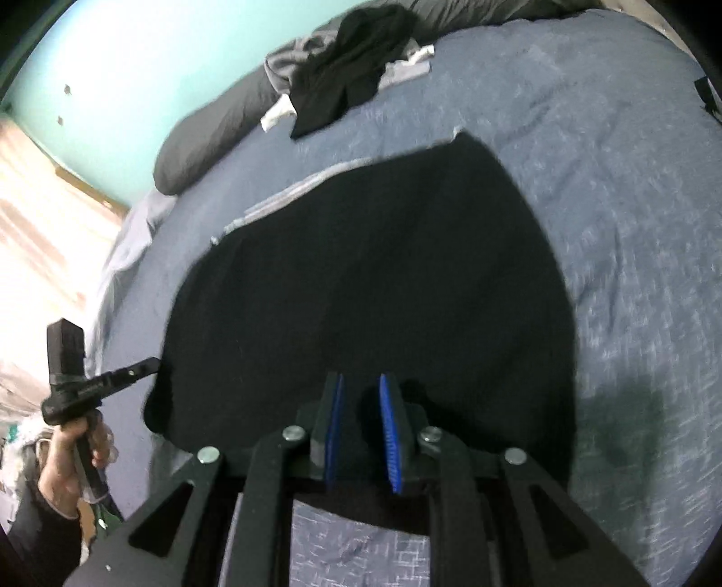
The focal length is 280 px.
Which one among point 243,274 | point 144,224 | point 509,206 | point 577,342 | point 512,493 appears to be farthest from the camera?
point 144,224

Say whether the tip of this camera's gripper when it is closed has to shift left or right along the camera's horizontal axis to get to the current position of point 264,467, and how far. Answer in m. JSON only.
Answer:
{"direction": "left", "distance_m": 0.026}

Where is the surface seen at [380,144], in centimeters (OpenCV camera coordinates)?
(2.3, -20.2, 29.5)

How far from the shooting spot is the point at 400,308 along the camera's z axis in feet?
0.502

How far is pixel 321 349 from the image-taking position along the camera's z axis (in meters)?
0.171

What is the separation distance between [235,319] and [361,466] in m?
0.165

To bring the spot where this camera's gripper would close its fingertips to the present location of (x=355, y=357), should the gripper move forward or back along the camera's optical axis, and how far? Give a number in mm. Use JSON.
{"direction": "forward", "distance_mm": 27}

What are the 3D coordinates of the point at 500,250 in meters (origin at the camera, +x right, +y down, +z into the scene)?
(0.075, -0.032, 0.134)

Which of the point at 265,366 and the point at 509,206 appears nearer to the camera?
the point at 509,206

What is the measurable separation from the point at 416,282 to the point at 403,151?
18.9cm

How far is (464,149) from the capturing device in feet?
0.559

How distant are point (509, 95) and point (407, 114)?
14.2cm

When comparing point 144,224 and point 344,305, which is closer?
point 344,305

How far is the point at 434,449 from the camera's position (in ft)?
0.233

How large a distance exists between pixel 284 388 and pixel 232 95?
1013mm

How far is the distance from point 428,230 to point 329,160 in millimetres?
251

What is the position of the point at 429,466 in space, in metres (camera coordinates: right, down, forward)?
(0.019, 0.044, 0.068)

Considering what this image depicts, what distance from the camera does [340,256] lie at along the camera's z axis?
0.190 m

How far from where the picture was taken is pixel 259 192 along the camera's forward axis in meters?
0.415

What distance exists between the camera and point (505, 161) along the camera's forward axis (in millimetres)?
190

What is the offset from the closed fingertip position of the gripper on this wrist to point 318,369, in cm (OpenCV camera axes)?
(-2.7, 0.0, 3.9)

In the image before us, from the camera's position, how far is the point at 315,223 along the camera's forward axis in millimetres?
223

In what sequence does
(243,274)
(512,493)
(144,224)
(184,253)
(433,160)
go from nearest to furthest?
1. (512,493)
2. (433,160)
3. (243,274)
4. (184,253)
5. (144,224)

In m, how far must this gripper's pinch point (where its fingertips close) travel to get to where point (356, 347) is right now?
0.033

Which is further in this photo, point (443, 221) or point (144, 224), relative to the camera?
point (144, 224)

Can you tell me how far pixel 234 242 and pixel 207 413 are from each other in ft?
0.601

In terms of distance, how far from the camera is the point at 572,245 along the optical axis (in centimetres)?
13.8
